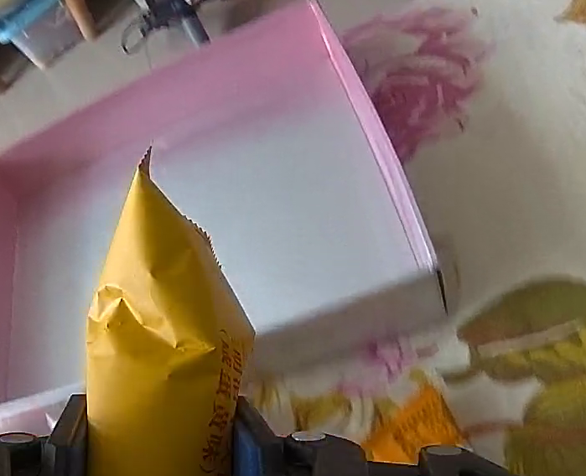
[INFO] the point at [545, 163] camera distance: 0.294 m
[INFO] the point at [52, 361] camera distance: 0.330 m
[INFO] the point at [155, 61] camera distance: 1.015 m
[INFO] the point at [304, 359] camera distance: 0.271 m
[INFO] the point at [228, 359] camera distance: 0.124 m
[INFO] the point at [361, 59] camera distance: 0.376 m
